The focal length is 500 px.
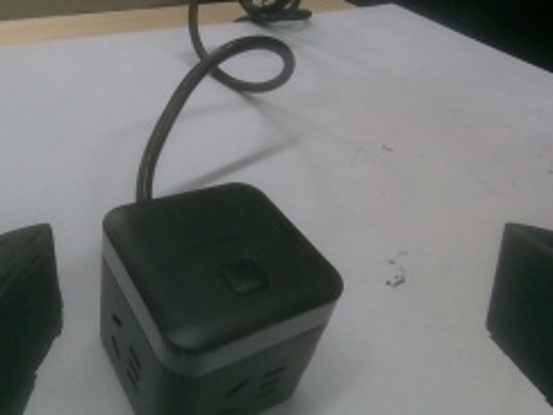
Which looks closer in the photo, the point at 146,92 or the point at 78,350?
the point at 78,350

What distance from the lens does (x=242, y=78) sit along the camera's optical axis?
0.385 meters

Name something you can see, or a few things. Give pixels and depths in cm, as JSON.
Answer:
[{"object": "cube", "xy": [219, 306], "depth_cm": 13.2}]

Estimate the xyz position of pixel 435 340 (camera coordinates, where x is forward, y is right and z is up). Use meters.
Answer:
(0.222, 0.068, -0.058)

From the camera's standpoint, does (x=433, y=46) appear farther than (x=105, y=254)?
Yes

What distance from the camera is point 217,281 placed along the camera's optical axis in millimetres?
138

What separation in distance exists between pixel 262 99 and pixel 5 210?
0.204m

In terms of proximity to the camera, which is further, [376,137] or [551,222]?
[376,137]

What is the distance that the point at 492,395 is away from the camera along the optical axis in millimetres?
206

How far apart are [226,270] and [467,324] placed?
142mm

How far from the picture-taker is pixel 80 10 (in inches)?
57.76

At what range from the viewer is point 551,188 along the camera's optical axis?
1.181 feet

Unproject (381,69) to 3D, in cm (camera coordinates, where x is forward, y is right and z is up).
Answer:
(46.7, 9.4, 12.6)

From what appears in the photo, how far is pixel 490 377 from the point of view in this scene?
21.4cm

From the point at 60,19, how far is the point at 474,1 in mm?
645

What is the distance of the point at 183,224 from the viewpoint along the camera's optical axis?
153mm

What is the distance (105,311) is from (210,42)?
31.8 centimetres

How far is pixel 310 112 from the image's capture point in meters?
0.366
